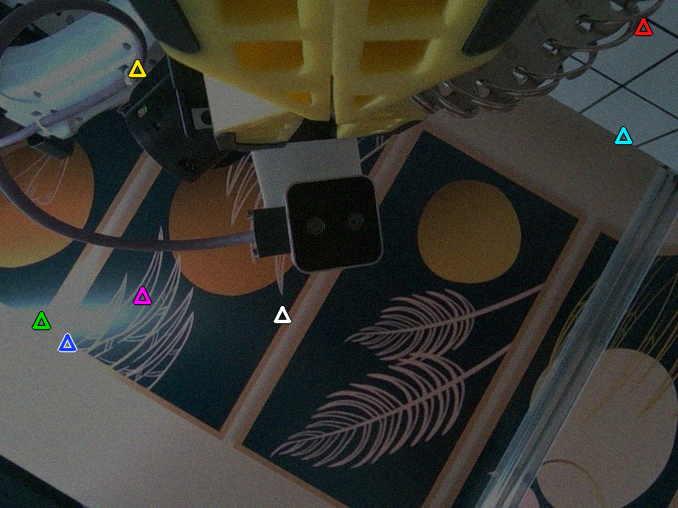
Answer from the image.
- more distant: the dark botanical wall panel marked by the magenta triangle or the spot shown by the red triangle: the dark botanical wall panel marked by the magenta triangle
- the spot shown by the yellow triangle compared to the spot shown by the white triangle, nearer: the spot shown by the yellow triangle
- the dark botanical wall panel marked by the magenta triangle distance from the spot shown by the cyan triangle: 79.9 cm
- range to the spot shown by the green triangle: 69.3 cm
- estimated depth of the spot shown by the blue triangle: 69.1 cm
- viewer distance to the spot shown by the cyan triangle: 62.3 cm
